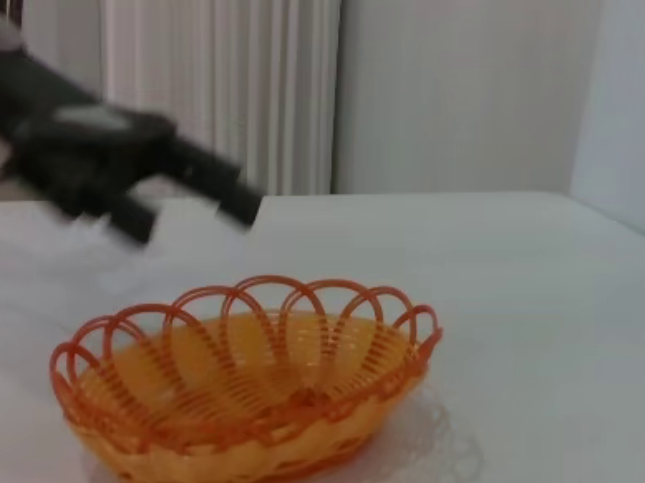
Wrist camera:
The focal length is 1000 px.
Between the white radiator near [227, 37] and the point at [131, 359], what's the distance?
The distance is about 1297 millimetres.
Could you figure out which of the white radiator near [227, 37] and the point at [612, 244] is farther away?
I think the white radiator near [227, 37].
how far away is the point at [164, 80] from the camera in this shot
Roughly 1672 millimetres.
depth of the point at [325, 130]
1743 millimetres from the camera.
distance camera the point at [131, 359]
That's 419 millimetres.
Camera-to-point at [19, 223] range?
I'd estimate 673 millimetres.
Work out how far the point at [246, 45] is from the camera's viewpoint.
Roughly 1665 millimetres.
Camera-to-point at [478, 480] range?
Estimated at 381 millimetres.
